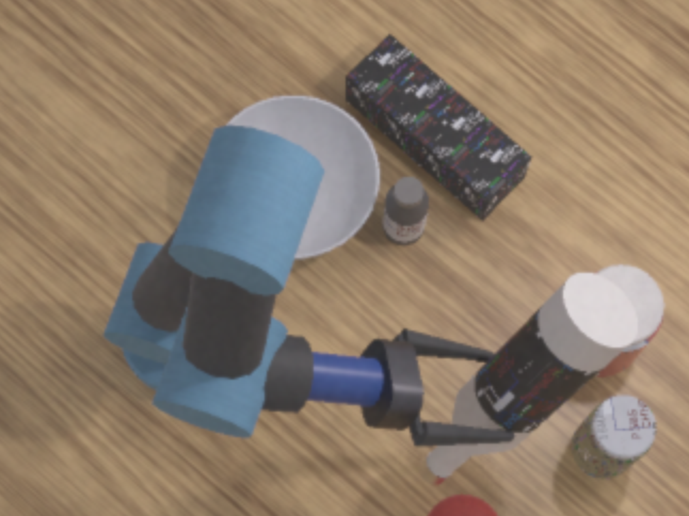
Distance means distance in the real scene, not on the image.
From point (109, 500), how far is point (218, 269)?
548 millimetres

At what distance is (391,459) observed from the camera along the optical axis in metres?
1.521

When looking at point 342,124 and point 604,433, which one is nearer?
point 604,433

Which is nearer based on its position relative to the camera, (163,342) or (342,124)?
(163,342)

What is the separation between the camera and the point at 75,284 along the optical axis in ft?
5.171

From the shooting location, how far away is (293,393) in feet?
3.931

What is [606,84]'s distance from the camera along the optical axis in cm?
165.3

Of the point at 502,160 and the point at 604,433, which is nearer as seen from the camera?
the point at 604,433

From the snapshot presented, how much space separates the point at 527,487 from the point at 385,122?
427mm

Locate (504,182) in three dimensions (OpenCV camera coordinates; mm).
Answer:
(171, -81, 1545)

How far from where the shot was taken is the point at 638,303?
1.428 meters

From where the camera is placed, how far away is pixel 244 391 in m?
1.163

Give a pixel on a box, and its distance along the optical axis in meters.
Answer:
(436, 126), 1.563 meters

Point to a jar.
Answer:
(613, 436)

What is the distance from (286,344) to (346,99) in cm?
50.2

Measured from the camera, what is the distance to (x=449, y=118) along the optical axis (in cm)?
156.6

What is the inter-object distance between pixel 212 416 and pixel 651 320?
492mm

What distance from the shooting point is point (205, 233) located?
100.2cm

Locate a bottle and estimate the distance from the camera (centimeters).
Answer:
[406,212], 150.5 centimeters

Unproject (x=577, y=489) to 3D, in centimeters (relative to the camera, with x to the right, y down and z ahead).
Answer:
(24.5, 24.4, 151.3)
